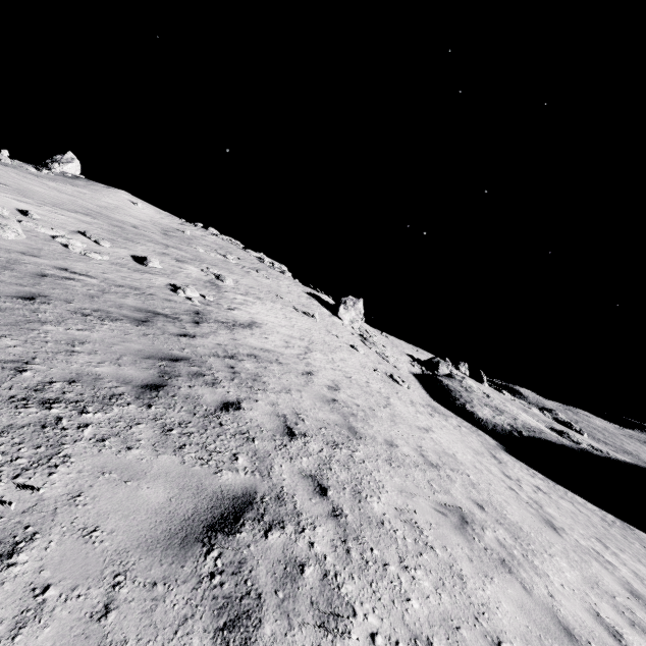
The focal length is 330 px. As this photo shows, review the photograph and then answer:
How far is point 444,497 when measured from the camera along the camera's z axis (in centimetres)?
588

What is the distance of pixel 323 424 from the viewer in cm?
652

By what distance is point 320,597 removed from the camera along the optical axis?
2570 millimetres

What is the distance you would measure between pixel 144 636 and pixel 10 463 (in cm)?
175

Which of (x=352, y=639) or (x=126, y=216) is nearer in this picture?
(x=352, y=639)

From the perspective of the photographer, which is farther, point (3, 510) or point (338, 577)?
point (338, 577)

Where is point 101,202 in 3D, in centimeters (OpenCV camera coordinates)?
(-1931, -1050, 2838)

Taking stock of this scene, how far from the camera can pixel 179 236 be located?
31.8 m

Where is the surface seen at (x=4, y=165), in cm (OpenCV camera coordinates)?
(-2442, -1205, 2497)

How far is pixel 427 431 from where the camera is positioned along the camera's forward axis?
37.4 feet

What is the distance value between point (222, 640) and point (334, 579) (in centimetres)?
111

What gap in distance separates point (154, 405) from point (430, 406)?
19.5 m

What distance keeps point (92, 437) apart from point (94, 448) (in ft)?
0.62

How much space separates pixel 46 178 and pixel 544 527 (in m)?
37.4

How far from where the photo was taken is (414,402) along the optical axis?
1804 centimetres

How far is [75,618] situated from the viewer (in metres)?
1.79

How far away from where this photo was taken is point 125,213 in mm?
29332

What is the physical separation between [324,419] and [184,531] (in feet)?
14.5

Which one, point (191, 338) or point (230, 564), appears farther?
point (191, 338)

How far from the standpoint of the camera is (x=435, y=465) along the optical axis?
7.67 metres

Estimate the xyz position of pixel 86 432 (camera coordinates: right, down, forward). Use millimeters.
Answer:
(-2369, 1097, 3262)

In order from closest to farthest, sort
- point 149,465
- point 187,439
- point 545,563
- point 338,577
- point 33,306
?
point 338,577, point 149,465, point 187,439, point 545,563, point 33,306

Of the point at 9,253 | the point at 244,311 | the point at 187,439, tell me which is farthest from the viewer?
the point at 244,311
